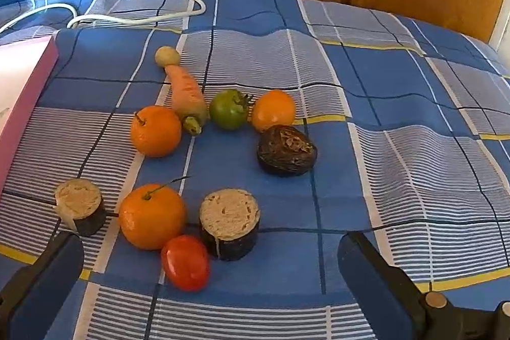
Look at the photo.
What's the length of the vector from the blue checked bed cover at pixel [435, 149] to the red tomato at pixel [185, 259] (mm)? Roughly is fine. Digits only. 234
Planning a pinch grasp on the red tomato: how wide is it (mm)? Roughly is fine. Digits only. 25
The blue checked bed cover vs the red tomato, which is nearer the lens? red tomato
